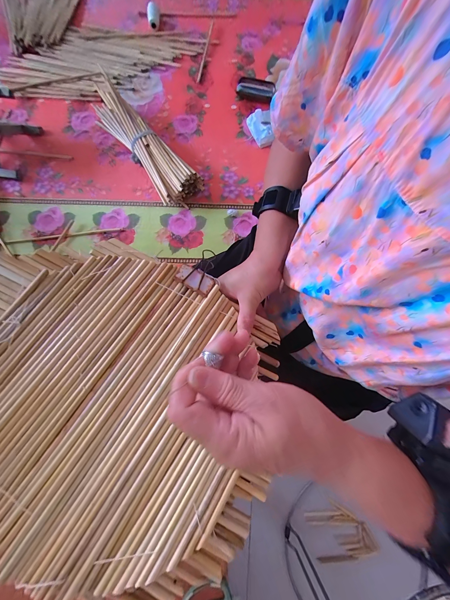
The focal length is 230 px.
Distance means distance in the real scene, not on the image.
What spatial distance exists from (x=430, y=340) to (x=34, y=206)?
1.08 meters

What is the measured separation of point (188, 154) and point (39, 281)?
77.3cm

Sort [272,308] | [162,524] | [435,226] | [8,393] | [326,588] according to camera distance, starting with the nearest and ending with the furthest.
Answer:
[435,226]
[162,524]
[8,393]
[272,308]
[326,588]

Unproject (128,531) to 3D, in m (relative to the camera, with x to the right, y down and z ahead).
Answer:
(-0.094, 0.225, 0.224)

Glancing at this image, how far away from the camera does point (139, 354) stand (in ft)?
0.90

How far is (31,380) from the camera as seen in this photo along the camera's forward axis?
25.8 centimetres

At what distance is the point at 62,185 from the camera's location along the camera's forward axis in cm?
81.6

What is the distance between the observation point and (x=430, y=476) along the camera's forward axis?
0.15 metres

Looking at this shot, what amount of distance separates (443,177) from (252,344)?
229 millimetres

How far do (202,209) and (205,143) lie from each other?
11.24 inches

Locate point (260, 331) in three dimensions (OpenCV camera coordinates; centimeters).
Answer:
(4.8, 4.2, 31.1)

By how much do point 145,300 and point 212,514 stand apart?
9.52 inches

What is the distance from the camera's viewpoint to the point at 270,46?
3.330 feet

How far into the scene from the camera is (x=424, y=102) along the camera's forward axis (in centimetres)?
14.2

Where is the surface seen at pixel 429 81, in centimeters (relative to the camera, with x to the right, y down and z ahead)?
(12.3, -13.1, 13.8)

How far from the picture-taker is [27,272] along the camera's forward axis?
28.7 cm

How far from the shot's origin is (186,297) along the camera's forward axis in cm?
30.0

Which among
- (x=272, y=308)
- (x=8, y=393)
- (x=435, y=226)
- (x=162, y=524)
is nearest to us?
(x=435, y=226)

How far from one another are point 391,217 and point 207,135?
944 mm

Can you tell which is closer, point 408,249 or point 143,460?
point 408,249

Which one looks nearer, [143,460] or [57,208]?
[143,460]

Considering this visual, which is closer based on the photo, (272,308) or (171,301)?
(171,301)

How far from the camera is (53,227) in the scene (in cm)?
77.6
